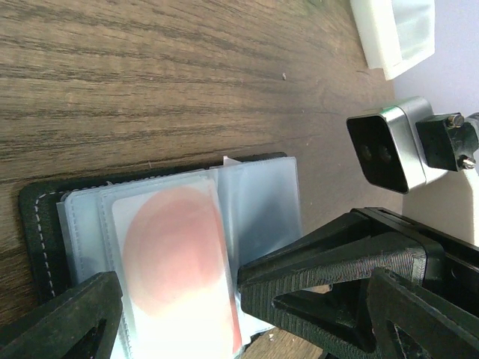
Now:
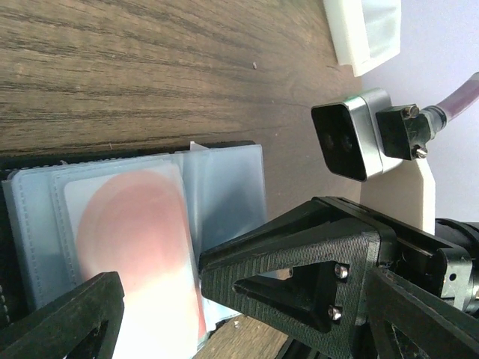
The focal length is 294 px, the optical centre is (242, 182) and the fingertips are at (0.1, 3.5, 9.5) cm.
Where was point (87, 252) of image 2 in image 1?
[132, 266]
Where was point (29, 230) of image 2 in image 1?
[80, 248]
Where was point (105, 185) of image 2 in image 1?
[147, 202]
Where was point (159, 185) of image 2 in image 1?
[195, 201]
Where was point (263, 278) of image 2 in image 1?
[302, 292]
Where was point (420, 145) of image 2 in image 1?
[467, 155]
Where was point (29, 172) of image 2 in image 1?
[80, 193]
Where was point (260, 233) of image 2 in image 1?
[298, 247]
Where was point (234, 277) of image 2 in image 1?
[273, 293]
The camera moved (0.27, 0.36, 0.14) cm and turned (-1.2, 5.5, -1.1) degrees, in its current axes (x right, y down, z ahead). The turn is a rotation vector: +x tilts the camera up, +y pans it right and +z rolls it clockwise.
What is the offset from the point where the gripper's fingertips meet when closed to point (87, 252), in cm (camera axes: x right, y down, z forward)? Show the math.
In image 1: (132, 266)
Lens distortion: small
Corrected for the turn = (132, 266) rotated by (1.2, -5.5, 1.1) degrees = (98, 260)
Shift in x = 98 - 87 = 11 px
Pixels from centre = 98 - 242 = -144 px
Depth = (focal length * move right - pixels from centre * move ahead) / shift = (294 * 0.27 - (-144) * 0.14) / 11 = (79.38 - (-20.16)) / 11 = 99.54 / 11 = 9.0 cm
Right of the camera = (x - centre x) * depth / focal length = (87 - 242) * 9.0 / 294 = -4.7 cm
Down from the camera = (y - centre y) * depth / focal length = (252 - 182) * 9.0 / 294 = 2.1 cm
From the fingertips = (right, down, depth) - fingertips = (-4.7, 2.1, 9.0) - (0.1, 3.5, 9.5) = (-4.8, -1.4, -0.5) cm
Between the fingers? maybe
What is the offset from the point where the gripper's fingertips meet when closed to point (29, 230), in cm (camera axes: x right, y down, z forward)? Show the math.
In image 1: (80, 248)
Lens distortion: small
Corrected for the turn = (80, 248) rotated by (1.2, -5.5, 1.1) degrees = (41, 242)
Shift in x = 41 - 29 = 12 px
Pixels from centre = 41 - 242 = -201 px
Depth = (focal length * move right - pixels from centre * move ahead) / shift = (294 * 0.27 - (-201) * 0.14) / 12 = (79.38 - (-28.14)) / 12 = 107.52 / 12 = 9.0 cm
Right of the camera = (x - centre x) * depth / focal length = (29 - 242) * 9.0 / 294 = -6.5 cm
Down from the camera = (y - centre y) * depth / focal length = (230 - 182) * 9.0 / 294 = 1.5 cm
From the fingertips = (right, down, depth) - fingertips = (-6.5, 1.5, 9.0) - (0.1, 3.5, 9.5) = (-6.6, -2.0, -0.5) cm
Between the fingers? no
